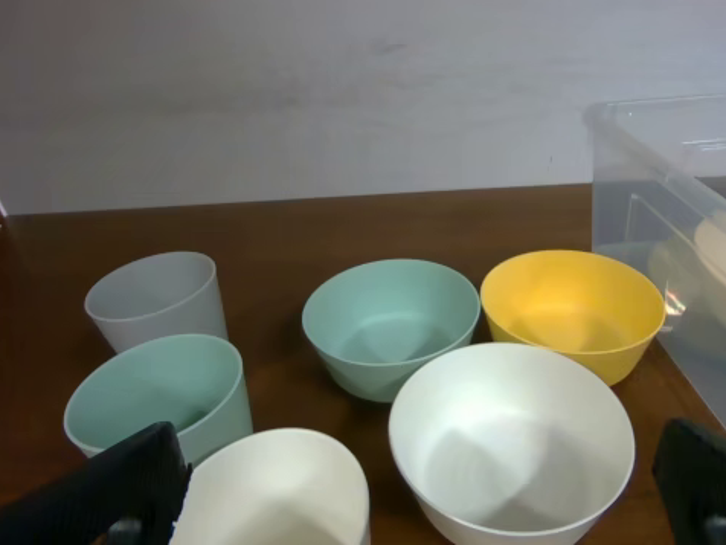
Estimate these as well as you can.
Moving the yellow bowl located at <571, 303> the least distance sideways to touch a side border, which border, right or left, would it touch? -> right
Suppose a hand presses on the camera-view right side of the white cup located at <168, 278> and shoves it sideways; will the white cup go away from the gripper or toward the gripper? -> away from the gripper
If one arm comes in from the left edge of the photo and another from the right, which arm is nearer to the yellow bowl located at <571, 303>, left or right? -> right
